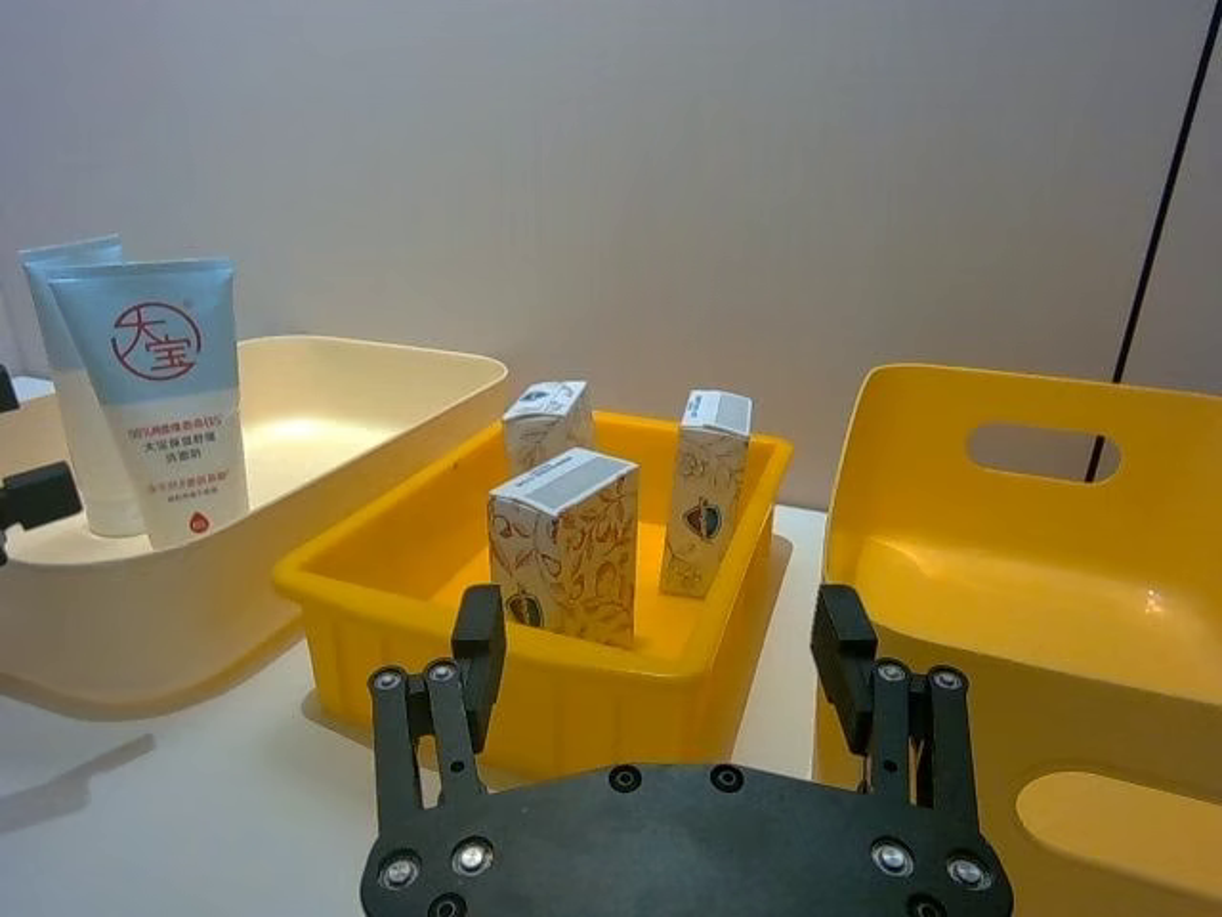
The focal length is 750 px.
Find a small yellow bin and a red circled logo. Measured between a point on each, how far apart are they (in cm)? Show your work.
Small yellow bin: at (430, 535), depth ≈ 39.6 cm
Red circled logo: at (155, 342), depth ≈ 36.5 cm
Difference across the image ≈ 16.1 cm
Depth difference = 39.6 − 36.5 = 3.1 cm
Total distance = √(difference across the image² + depth difference²) = √(16.1² + 3.1²) = 16.4 cm
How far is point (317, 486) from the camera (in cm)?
36.3
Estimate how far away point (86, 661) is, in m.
0.307
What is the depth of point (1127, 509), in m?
0.427
